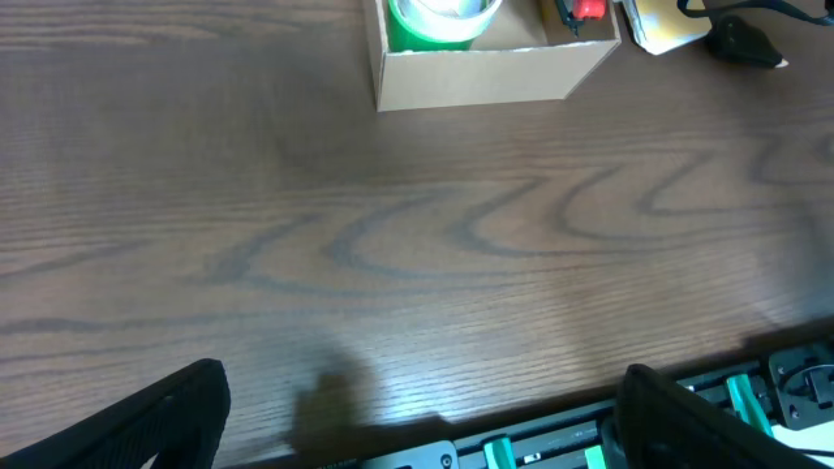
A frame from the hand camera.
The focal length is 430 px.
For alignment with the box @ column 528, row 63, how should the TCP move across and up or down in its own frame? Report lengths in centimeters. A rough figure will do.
right 9, then up 5
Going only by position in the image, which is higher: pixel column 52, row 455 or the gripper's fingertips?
the gripper's fingertips
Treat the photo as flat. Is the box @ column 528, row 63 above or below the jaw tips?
above
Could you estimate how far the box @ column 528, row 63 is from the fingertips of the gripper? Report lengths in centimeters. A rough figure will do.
31
